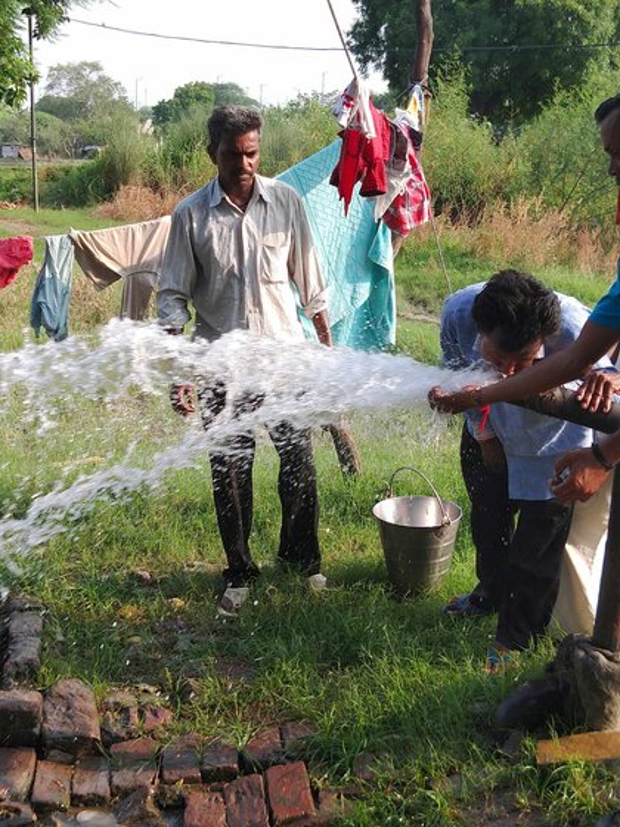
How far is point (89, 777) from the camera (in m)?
3.33
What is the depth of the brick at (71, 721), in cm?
350.4
